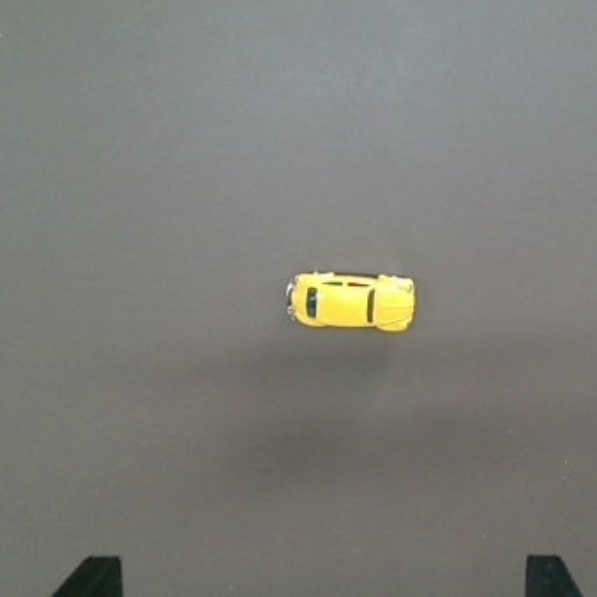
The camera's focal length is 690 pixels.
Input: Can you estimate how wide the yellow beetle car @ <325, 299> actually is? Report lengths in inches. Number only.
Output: 1.7
